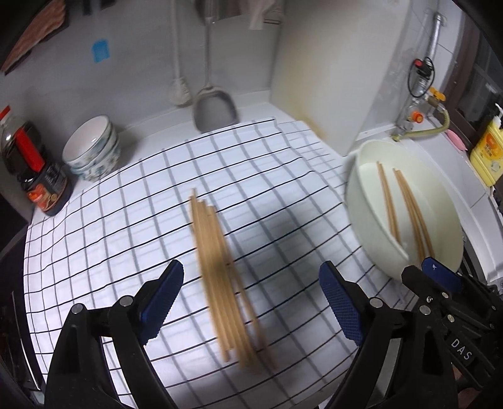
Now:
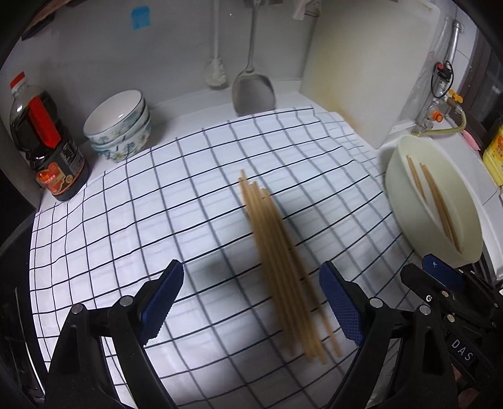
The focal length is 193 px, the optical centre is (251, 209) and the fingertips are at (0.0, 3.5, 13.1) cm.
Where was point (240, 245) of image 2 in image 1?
[187, 258]
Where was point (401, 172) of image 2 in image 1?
[357, 183]
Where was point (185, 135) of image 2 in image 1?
[147, 156]
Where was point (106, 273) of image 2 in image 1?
[82, 279]
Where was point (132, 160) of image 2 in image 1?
[104, 181]
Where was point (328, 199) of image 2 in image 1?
[275, 214]
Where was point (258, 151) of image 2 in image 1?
[211, 168]
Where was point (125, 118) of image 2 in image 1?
[95, 145]
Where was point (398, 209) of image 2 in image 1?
[356, 221]
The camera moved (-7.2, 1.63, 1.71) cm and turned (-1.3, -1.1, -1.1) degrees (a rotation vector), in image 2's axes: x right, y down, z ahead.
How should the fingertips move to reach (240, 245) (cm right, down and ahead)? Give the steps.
In image 1: (187, 258)
Lens distortion: too large to triangulate
Estimated depth ≈ 22.6 cm
Right of the camera = (x - centre x) * depth / focal length = (240 - 251) * 22.6 / 193 = -1.3 cm
Down from the camera = (y - centre y) * depth / focal length = (245 - 209) * 22.6 / 193 = 4.2 cm
From the fingertips = (right, down, depth) - fingertips = (-1.3, 4.2, 22.6) - (0.0, 3.5, 13.1) = (-1.3, 0.7, 9.5) cm
If I closed now, would that point be between the fingertips? no
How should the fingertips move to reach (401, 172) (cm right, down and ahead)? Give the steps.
In image 1: (357, 183)
Lens distortion: too large to triangulate
Estimated depth ≈ 22.6 cm
Right of the camera ≈ 23.2 cm
Down from the camera ≈ -5.6 cm
From the fingertips = (right, down, depth) - fingertips = (23.2, -5.6, 22.6) - (0.0, 3.5, 13.1) = (23.2, -9.1, 9.5) cm
If I closed now, would that point be between the fingertips? no
